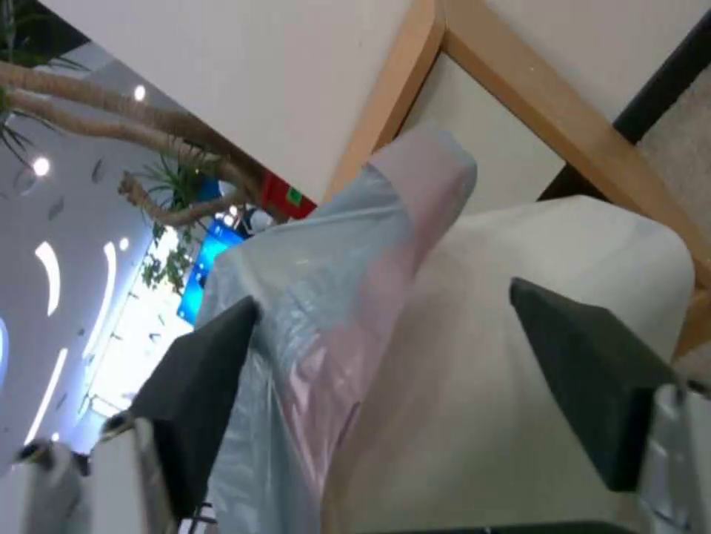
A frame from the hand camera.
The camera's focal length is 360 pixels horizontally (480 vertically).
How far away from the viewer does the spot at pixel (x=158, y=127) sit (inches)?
49.4 inches.

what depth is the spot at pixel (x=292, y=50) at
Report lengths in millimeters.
679 millimeters.

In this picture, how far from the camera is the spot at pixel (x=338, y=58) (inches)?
26.5 inches.

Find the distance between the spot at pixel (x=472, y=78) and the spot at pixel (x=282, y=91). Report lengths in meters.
0.474 meters.

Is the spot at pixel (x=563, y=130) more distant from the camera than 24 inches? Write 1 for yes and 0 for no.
0

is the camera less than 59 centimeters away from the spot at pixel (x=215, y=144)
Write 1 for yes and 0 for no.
0

